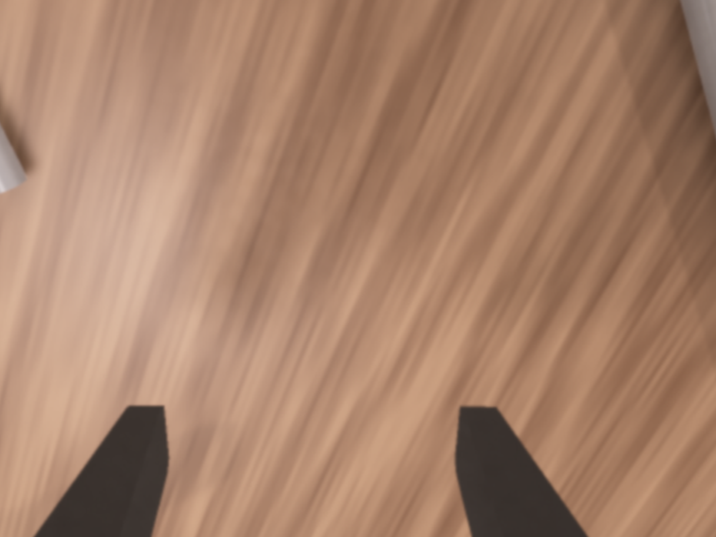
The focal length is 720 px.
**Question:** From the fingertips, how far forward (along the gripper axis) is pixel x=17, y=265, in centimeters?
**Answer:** Around 2.5 centimeters forward.

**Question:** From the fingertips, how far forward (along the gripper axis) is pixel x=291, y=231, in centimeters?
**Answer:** Around 2.4 centimeters forward.

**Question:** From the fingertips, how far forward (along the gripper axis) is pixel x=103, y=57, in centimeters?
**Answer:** Around 2.4 centimeters forward.

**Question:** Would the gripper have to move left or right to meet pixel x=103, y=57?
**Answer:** The answer is left.

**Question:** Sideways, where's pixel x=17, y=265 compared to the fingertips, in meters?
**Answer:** About 0.051 meters to the left, I think.

